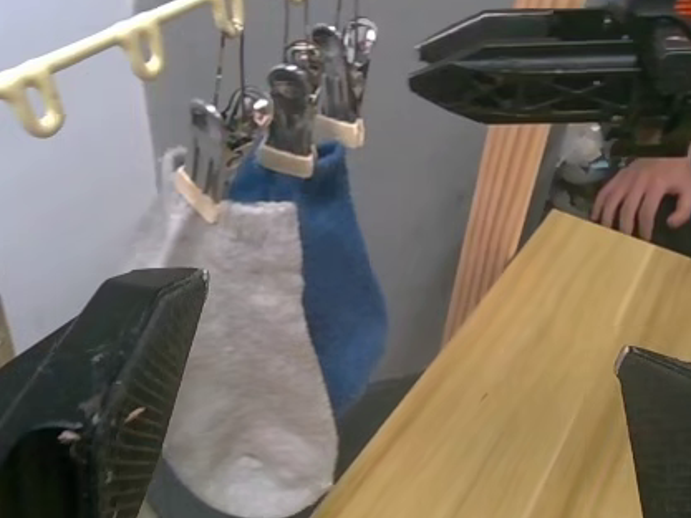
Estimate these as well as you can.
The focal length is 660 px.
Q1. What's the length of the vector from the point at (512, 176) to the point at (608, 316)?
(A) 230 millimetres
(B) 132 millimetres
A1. (B) 132 millimetres

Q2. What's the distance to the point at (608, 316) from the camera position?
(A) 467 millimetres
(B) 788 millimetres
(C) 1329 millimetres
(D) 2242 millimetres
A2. (A) 467 millimetres

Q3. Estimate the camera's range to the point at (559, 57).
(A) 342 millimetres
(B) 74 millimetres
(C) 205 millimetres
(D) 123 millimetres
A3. (C) 205 millimetres

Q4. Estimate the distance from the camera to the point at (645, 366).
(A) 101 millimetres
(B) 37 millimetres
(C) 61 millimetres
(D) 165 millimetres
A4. (A) 101 millimetres

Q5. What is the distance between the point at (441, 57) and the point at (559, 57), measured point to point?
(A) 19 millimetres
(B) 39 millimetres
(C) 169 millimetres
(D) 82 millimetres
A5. (B) 39 millimetres

